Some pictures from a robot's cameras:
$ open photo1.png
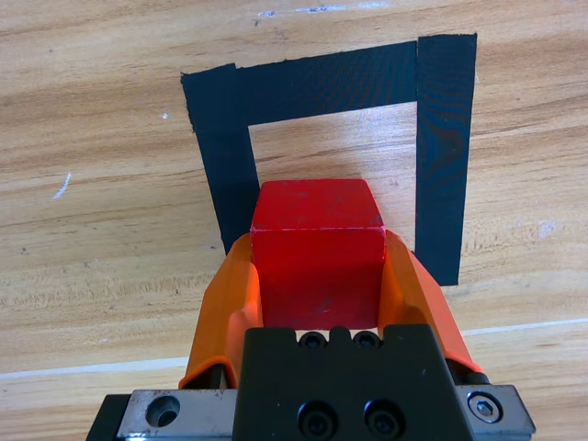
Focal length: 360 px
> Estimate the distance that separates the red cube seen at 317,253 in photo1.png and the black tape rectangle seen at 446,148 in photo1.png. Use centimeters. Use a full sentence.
From the red cube seen at 317,253 in photo1.png to the black tape rectangle seen at 446,148 in photo1.png it is 6.9 cm.
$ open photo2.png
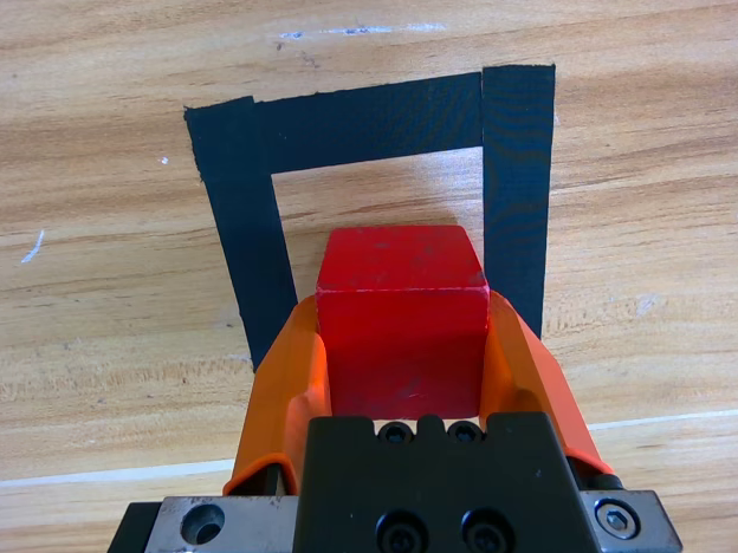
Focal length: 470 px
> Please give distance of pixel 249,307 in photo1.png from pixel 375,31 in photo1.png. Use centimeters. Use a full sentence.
A string stretched from pixel 249,307 in photo1.png to pixel 375,31 in photo1.png would measure 9.8 cm.
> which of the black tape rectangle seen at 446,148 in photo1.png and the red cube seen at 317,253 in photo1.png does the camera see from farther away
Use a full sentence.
Checking the black tape rectangle seen at 446,148 in photo1.png against the red cube seen at 317,253 in photo1.png, the farther from the camera turns out to be the black tape rectangle.
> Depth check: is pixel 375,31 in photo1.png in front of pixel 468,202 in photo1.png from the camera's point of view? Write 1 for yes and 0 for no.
1
